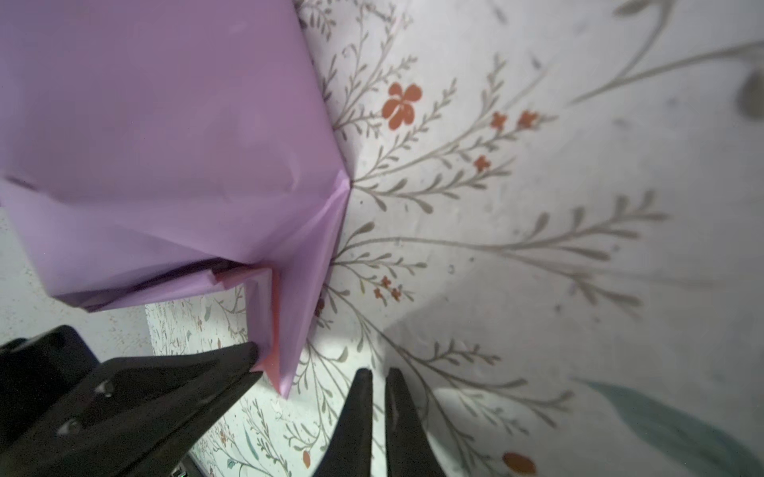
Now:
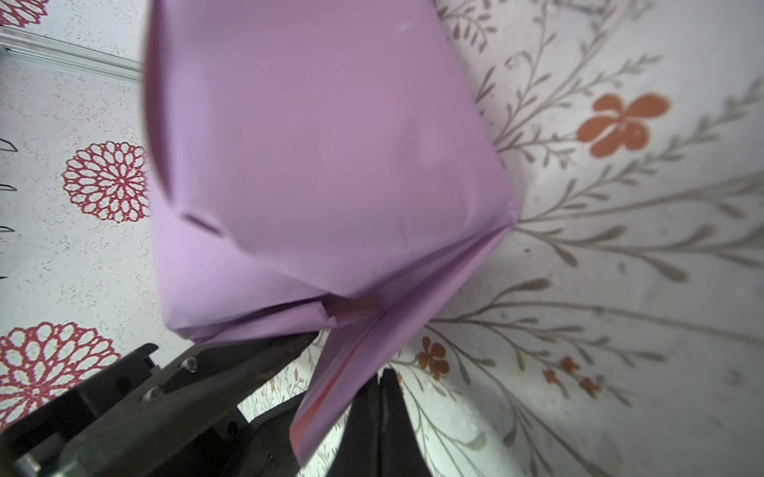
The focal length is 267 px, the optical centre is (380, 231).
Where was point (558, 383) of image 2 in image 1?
[381, 297]
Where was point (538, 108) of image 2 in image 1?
[361, 91]
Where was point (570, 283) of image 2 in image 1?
[383, 223]
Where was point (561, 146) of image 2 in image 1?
[374, 121]
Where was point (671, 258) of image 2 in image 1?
[426, 198]
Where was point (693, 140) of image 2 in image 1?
[432, 117]
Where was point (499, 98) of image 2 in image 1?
[340, 81]
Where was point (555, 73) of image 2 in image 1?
[369, 64]
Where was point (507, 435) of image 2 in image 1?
[358, 344]
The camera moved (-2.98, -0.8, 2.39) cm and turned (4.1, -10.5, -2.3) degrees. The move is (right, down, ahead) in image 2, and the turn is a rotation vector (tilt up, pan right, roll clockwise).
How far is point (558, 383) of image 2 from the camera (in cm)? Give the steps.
In image 1: (381, 297)
Lens distortion: small, but non-square pixels can throw off triangulation
Depth by eye ~ 7.0 cm
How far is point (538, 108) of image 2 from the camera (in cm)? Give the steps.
In image 1: (361, 91)
Lens distortion: small, but non-square pixels can throw off triangulation
Depth by eye ~ 7.2 cm
